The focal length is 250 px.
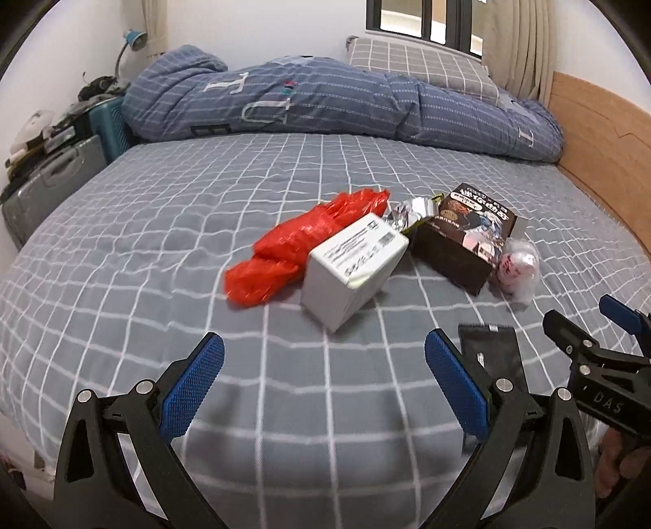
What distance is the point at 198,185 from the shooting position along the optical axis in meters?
0.396

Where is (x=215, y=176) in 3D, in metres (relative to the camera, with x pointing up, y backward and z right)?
(0.174, -0.428, -0.205)

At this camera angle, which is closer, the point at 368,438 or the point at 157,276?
the point at 368,438

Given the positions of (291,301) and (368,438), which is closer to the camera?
(368,438)

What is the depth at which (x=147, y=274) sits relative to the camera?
0.724 feet

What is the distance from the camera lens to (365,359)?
0.176 meters

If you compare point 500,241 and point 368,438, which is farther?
point 500,241

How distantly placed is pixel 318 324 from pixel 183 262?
154 mm

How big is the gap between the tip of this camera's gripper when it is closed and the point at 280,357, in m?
0.056

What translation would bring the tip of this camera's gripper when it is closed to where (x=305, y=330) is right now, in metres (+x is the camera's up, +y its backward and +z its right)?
(-0.015, -0.062, -0.013)

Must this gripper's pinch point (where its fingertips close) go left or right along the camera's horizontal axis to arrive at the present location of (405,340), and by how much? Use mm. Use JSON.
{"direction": "right", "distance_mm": 67}

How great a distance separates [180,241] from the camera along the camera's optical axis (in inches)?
10.43

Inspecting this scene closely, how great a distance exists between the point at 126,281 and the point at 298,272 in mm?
193

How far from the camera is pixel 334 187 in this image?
15.25 inches

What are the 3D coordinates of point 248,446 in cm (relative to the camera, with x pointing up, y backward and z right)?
(-10.6, -11.6, -4.4)

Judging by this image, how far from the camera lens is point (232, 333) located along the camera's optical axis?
0.578 feet

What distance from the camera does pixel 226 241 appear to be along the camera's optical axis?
0.268m

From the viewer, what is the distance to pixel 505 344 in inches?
6.58

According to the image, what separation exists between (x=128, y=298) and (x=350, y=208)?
0.233m

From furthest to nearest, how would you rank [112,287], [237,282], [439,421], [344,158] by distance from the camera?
[344,158]
[112,287]
[237,282]
[439,421]

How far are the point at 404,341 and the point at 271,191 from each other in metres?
0.287

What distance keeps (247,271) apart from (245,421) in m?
0.106

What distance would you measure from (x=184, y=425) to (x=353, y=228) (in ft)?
0.523

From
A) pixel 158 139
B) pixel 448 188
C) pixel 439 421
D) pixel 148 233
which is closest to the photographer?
pixel 439 421

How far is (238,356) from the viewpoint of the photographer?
0.162m

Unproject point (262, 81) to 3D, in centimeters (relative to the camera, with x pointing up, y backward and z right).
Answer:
(55.8, -58.6, -18.1)

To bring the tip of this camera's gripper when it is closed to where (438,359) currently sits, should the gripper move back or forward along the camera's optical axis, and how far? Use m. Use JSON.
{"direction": "back", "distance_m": 0.035}
